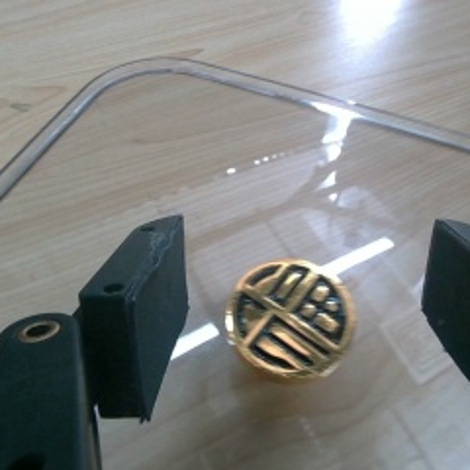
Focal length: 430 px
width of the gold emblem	3 cm
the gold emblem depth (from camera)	11 cm
